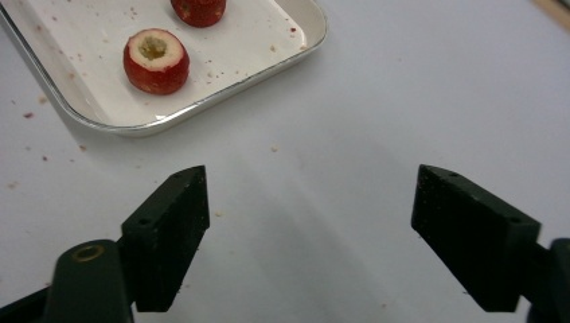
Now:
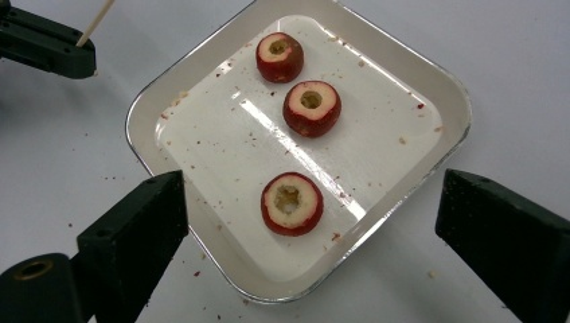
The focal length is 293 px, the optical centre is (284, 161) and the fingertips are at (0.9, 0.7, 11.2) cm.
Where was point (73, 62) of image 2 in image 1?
out of view
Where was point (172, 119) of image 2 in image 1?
out of view
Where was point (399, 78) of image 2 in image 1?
[281, 7]
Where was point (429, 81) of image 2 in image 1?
[302, 9]
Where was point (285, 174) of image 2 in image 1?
[156, 29]
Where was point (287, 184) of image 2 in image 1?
[156, 36]
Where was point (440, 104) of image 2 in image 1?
[307, 30]
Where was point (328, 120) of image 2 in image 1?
[210, 4]
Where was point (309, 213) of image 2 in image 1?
[172, 62]
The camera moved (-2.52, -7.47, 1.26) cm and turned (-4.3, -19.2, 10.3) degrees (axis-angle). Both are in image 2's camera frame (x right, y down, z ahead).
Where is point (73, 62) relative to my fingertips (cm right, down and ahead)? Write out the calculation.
In image 1: out of view, so can't triangulate
Depth by eye ≈ 16.2 cm
Right of the camera = (x - centre x) · depth / focal length = (73 - 284) · 16.2 / 293 = -11.7 cm
Down from the camera = (y - centre y) · depth / focal length = (62 - 161) · 16.2 / 293 = -5.5 cm
Offset = (right, down, depth) - fingertips = (-11.7, -5.5, 16.2) - (0.9, 0.7, 11.2) = (-12.6, -6.2, 5.0) cm
If I closed now, would that point be between the fingertips? no
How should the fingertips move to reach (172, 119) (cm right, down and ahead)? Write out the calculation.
In image 1: out of view, so can't triangulate
Depth by eye ≈ 18.8 cm
Right of the camera = (x - centre x) · depth / focal length = (172 - 284) · 18.8 / 293 = -7.2 cm
Down from the camera = (y - centre y) · depth / focal length = (119 - 161) · 18.8 / 293 = -2.7 cm
Offset = (right, down, depth) - fingertips = (-7.2, -2.7, 18.8) - (0.9, 0.7, 11.2) = (-8.1, -3.4, 7.6) cm
If I closed now, would that point be between the fingertips? no
